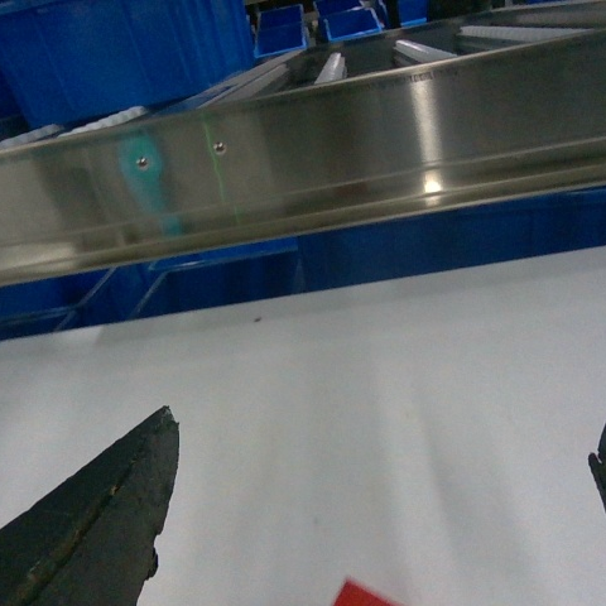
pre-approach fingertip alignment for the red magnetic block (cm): left: 0; down: 14
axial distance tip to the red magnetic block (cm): 5
